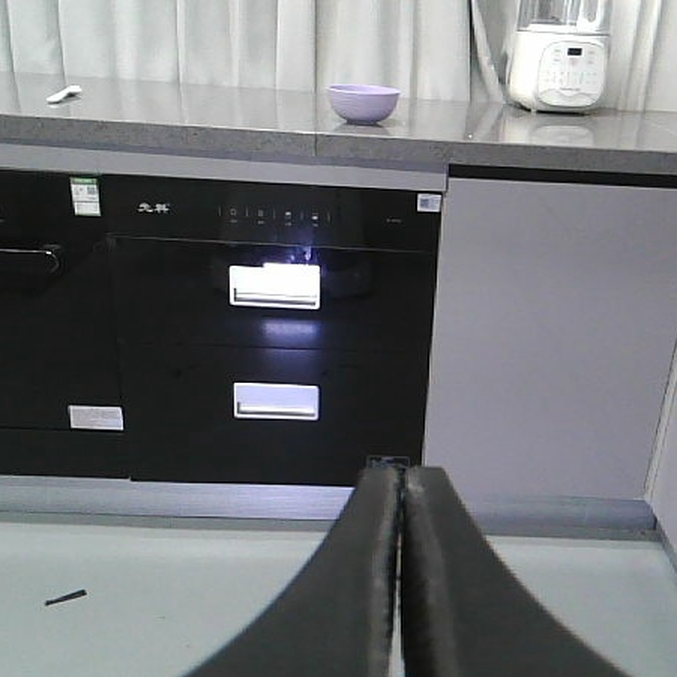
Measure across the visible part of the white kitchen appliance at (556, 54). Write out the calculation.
Actual size: about 20.7 cm
Edges: (512, 52), (606, 57)
Size in pixels = sqrt((606 - 512)^2 + (57 - 52)^2) = 94 px
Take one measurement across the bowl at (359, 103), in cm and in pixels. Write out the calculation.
Actual size: about 11.3 cm
Edges: (330, 103), (395, 103)
Size in pixels = 395 - 330 = 65 px
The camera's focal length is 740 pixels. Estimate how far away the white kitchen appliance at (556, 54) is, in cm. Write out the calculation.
Depth = focal length * actual size / size in pixels = 740 * 20.7 / 94 = 163.0 cm
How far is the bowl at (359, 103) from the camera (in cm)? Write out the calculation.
Depth = focal length * actual size / size in pixels = 740 * 11.3 / 65 = 128.6 cm
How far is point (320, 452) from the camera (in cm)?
149.7
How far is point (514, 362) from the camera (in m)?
1.418
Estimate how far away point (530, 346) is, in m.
1.405
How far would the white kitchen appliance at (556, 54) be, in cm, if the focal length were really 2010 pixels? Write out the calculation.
Depth = focal length * actual size / size in pixels = 2010 * 20.7 / 94 = 442.6 cm
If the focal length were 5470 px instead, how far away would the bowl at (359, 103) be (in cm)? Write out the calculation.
Depth = focal length * actual size / size in pixels = 5470 * 11.3 / 65 = 950.9 cm
